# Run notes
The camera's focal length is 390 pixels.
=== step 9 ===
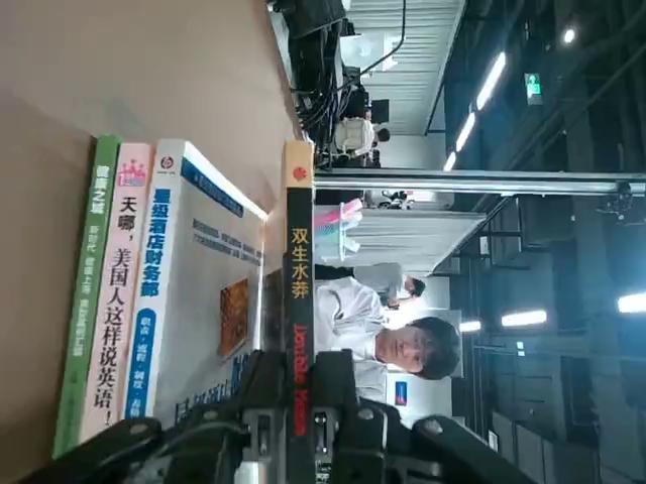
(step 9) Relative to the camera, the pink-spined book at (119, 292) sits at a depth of 0.17 meters.
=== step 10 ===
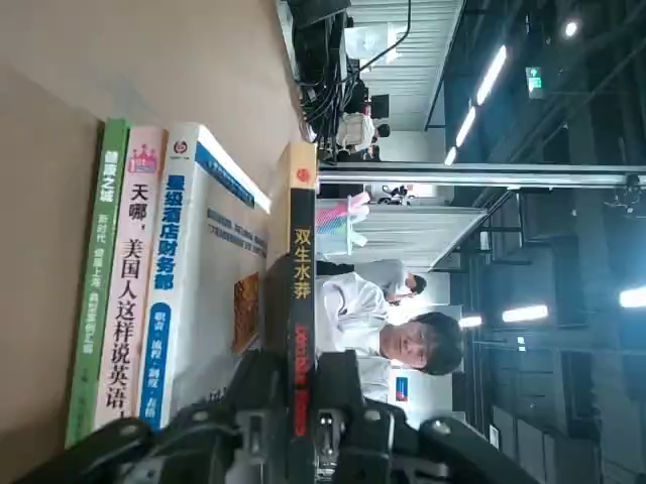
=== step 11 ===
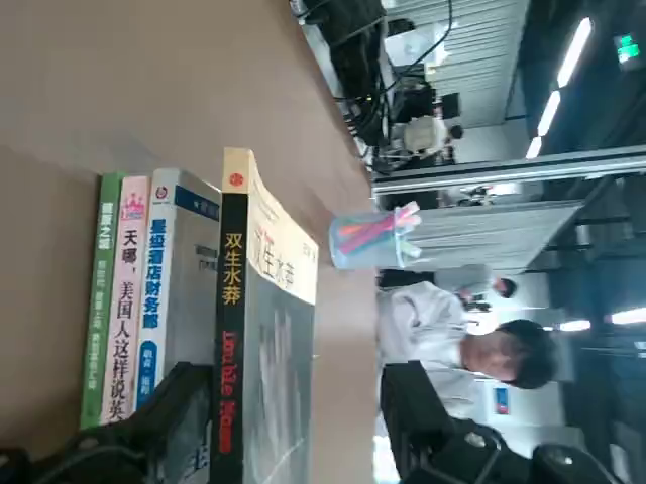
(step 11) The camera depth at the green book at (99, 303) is 0.18 meters.
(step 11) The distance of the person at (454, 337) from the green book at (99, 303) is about 1.22 meters.
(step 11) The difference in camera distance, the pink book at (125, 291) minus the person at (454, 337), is -1.08 meters.
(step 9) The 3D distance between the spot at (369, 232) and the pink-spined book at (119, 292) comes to 5.74 meters.
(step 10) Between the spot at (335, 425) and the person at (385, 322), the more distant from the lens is the person at (385, 322).
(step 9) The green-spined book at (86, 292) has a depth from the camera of 0.17 meters.
